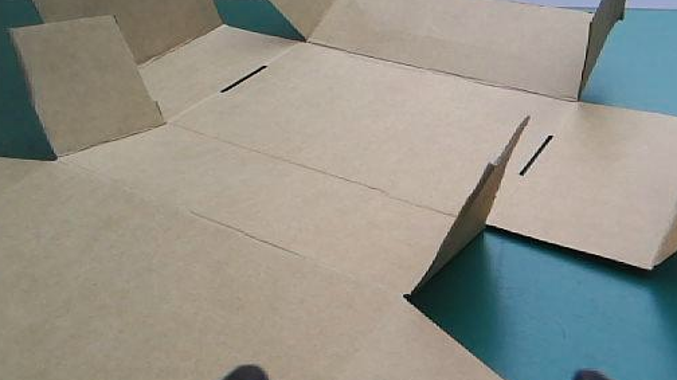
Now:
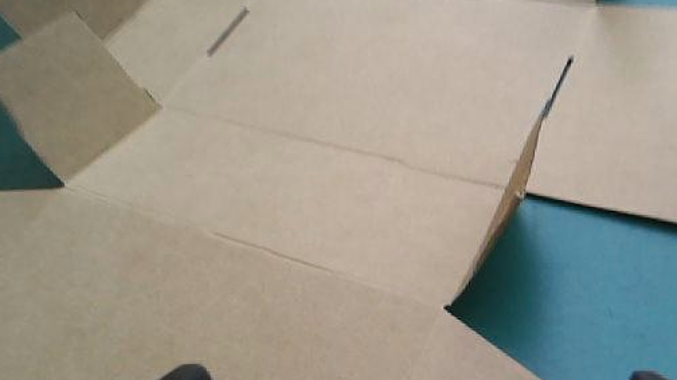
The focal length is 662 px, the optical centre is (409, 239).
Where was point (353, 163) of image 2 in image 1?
[338, 182]
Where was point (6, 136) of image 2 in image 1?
[12, 121]
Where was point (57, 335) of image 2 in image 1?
[7, 274]
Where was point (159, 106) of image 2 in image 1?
[164, 123]
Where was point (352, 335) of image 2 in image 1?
[307, 311]
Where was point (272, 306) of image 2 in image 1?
[232, 279]
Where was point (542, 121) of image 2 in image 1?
[518, 173]
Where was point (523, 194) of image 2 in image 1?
[493, 221]
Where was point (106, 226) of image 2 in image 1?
[87, 197]
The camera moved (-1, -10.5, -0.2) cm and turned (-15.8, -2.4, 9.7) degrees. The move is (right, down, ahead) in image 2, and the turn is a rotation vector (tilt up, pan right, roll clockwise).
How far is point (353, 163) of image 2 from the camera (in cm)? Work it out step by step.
In image 1: (338, 182)
Lens distortion: small
Without the rotation = (338, 182) rotated by (15.8, 2.4, -9.7) degrees = (337, 2)
Parallax in y = 2 - 163 = -161 px
Pixels from centre = 2 - 239 = -237 px
Depth = (focal length * move down - pixels from centre * move ahead) / parallax = (662 * (-10.5) - (-237) * (-0.2)) / (-161) = (-6951 - 47.4) / (-161) = -6998.4 / (-161) = 43.5 cm
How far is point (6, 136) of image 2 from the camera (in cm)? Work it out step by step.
In image 1: (12, 121)
Lens distortion: small
Without the rotation = (12, 121) rotated by (15.8, 2.4, -9.7) degrees = (-10, -2)
Parallax in y = -2 - 136 = -138 px
Pixels from centre = -2 - 239 = -241 px
Depth = (focal length * move down - pixels from centre * move ahead) / parallax = (662 * (-10.5) - (-241) * (-0.2)) / (-138) = (-6951 - 48.2) / (-138) = -6999.2 / (-138) = 50.7 cm
